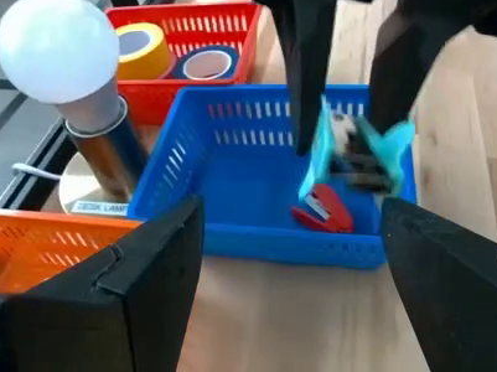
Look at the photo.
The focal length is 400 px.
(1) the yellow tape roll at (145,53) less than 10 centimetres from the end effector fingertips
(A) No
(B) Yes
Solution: (A)
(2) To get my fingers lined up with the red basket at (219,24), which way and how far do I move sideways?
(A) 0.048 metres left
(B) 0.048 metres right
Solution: (A)
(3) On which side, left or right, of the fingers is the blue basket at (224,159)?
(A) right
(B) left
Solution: (B)
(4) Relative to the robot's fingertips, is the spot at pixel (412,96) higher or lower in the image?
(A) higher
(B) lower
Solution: (A)
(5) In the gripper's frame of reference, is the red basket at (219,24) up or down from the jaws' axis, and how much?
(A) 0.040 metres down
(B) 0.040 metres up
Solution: (B)
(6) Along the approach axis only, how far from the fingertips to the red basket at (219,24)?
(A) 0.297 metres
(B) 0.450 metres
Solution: (A)
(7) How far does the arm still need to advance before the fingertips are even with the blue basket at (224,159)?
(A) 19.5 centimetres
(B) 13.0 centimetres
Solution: (A)
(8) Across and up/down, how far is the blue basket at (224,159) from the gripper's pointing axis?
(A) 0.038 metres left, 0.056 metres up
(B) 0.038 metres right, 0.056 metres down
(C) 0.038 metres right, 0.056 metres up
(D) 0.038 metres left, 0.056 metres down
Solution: (D)
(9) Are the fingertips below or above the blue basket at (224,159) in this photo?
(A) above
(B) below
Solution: (B)
